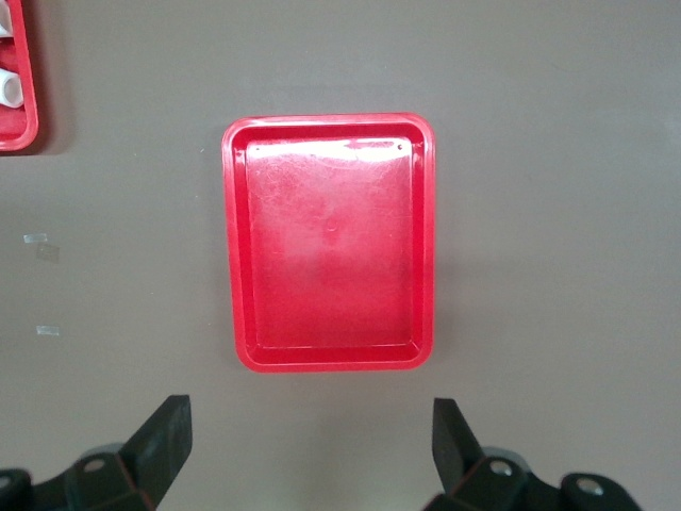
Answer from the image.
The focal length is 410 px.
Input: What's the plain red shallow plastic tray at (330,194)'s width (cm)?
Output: Approx. 26.3 centimeters
